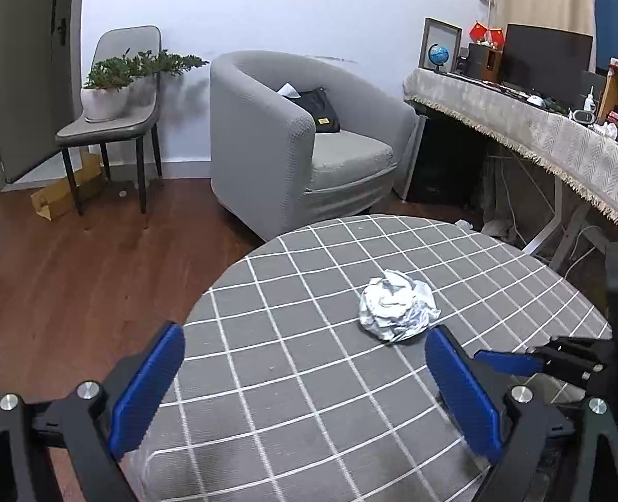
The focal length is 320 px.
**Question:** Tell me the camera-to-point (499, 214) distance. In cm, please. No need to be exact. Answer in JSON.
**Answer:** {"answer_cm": 145}

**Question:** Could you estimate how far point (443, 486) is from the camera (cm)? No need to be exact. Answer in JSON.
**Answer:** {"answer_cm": 14}

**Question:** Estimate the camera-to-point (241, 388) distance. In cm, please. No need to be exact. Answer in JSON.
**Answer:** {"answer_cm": 19}

